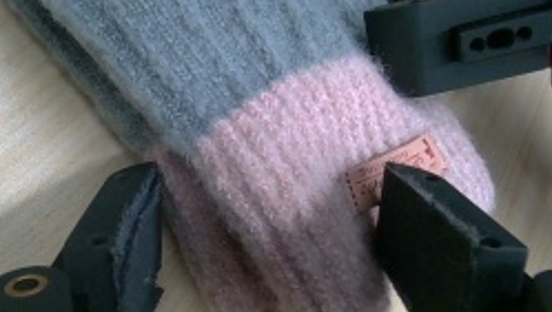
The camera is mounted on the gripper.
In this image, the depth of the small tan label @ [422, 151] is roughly 125 mm.
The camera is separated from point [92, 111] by 108 mm.
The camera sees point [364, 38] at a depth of 133 mm.
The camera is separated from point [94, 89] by 105 mm.
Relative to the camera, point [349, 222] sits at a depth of 99 mm.
